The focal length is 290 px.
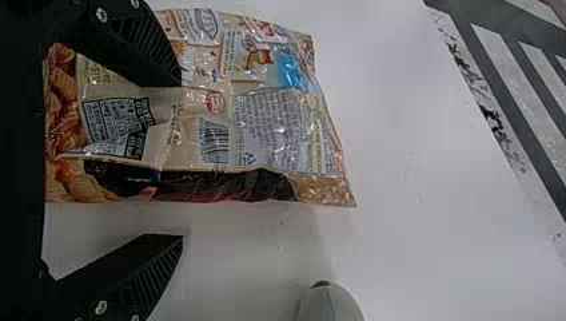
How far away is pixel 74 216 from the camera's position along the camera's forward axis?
0.555 ft

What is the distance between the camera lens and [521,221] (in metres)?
0.367

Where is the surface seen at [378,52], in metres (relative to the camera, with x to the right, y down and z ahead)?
(0.122, -0.143, 0.388)

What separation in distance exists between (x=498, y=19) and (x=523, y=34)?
51.8 centimetres

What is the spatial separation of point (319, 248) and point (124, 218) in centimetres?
14.0

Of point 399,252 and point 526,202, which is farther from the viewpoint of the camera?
point 526,202

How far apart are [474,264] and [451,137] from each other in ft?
0.531

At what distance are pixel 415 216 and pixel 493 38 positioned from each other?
3602mm

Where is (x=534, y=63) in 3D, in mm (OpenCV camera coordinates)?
(2763, -1070, 3216)

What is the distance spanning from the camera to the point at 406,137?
336mm

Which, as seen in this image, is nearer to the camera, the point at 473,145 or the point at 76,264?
the point at 76,264

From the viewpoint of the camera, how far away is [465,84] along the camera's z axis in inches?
18.16

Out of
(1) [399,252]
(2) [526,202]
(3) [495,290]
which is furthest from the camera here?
(2) [526,202]

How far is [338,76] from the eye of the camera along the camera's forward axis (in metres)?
0.329

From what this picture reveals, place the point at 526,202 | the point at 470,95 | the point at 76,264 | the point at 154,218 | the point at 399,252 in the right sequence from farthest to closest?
the point at 470,95
the point at 526,202
the point at 399,252
the point at 154,218
the point at 76,264

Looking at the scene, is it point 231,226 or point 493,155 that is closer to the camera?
point 231,226

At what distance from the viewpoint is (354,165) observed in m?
0.282

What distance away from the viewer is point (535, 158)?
2221 millimetres

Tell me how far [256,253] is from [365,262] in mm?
95

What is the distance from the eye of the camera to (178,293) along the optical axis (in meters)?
0.176

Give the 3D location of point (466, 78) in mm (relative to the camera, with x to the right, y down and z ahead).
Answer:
(1419, -642, 2281)

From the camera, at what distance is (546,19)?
440.9 centimetres

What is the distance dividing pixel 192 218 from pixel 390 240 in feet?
0.571
